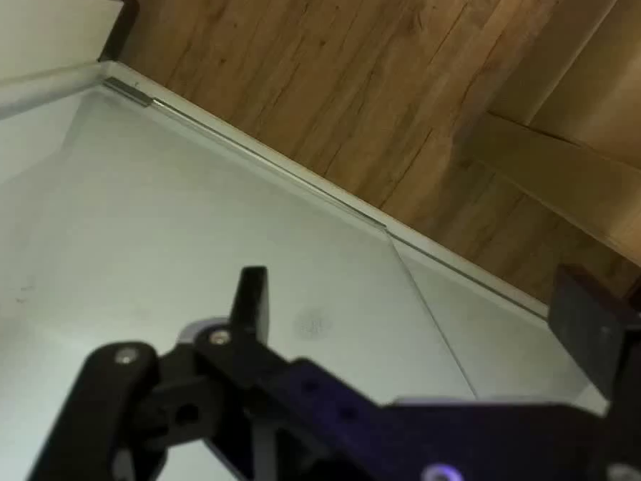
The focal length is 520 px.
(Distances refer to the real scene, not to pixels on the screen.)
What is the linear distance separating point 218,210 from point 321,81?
444mm

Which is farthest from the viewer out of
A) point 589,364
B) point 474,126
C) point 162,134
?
point 474,126

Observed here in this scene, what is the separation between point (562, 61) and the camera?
889 millimetres

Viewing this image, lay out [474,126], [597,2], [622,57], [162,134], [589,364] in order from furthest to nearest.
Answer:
[474,126], [162,134], [597,2], [622,57], [589,364]

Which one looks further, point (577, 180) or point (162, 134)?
point (162, 134)

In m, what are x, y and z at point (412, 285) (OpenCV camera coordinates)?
(0.178, 0.088, 1.017)

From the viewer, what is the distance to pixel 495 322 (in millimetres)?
1091

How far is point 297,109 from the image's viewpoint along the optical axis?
116.2 centimetres

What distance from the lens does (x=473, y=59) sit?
113.1cm

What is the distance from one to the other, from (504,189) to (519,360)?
464 mm

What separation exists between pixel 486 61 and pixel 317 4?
382 mm

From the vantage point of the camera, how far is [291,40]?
1.101 meters

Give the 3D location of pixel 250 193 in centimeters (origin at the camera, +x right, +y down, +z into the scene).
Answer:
(-13.5, -9.0, 100.0)

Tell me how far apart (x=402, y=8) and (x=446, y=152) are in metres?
0.332

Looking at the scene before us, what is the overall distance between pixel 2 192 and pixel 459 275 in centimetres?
98.1

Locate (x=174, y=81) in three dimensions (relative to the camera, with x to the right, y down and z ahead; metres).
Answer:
(-0.318, -0.345, 1.133)

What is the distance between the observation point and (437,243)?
131.2cm

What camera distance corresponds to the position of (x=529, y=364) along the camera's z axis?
97.4cm

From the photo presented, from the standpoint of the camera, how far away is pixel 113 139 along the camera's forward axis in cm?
88.5

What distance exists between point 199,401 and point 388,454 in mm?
54

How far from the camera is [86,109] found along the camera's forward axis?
939mm

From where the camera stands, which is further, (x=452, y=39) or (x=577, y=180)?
(x=452, y=39)
